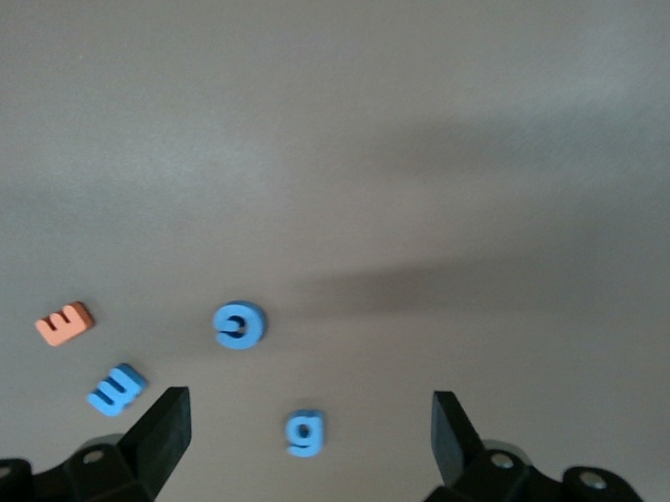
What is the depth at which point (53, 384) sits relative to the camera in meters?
0.293

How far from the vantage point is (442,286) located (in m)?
0.266

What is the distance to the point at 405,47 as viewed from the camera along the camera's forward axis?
235mm

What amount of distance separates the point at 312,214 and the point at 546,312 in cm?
16.5

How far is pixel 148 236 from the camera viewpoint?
26.6 cm

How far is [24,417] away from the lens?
0.984ft

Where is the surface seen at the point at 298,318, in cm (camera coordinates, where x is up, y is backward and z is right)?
(-4.5, -27.4, -2.4)

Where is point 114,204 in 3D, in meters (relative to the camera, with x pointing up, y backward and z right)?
(0.030, -0.262, -0.141)

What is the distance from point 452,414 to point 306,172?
168mm

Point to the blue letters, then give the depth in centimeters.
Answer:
(240, 323), 27.2 centimeters

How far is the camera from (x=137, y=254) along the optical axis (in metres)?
0.269

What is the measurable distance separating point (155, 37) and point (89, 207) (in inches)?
4.42

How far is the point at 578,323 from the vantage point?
26.8 centimetres

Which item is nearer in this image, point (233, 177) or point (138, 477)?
point (138, 477)

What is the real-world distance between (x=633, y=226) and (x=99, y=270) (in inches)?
13.53

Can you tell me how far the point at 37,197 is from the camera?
0.263 meters

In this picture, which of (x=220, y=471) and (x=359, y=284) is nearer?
(x=359, y=284)
